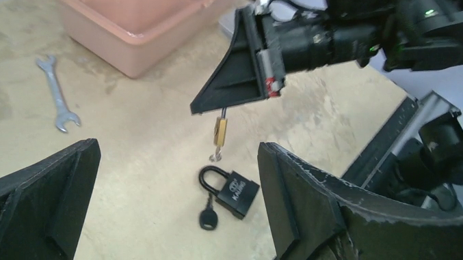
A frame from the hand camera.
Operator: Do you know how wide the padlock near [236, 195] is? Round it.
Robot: around 2in
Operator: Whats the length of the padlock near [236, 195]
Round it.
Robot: around 3in
